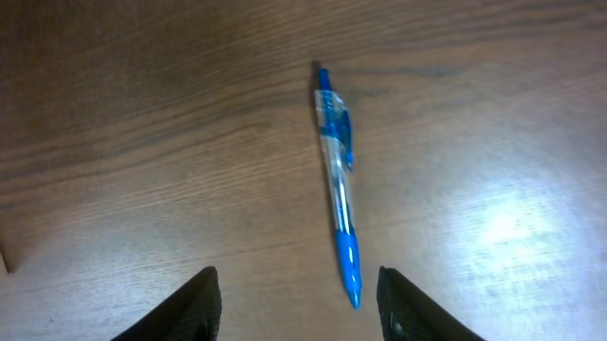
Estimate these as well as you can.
The difference in camera distance, the spot at column 74, row 98 minus the spot at column 453, row 38, is 35 mm.
The distance between the lens and the spot at column 474, row 273 is 182 mm.
Relative to the camera, the spot at column 190, row 327 sits at a depth of 70 mm.
From the lens, the spot at column 367, row 123 is about 165 mm away.
As far as I can tell, the spot at column 561, row 175 is 159 mm from the camera.
Measured point to point, the spot at column 453, row 38 and the spot at column 474, row 273 are 133 mm apart.
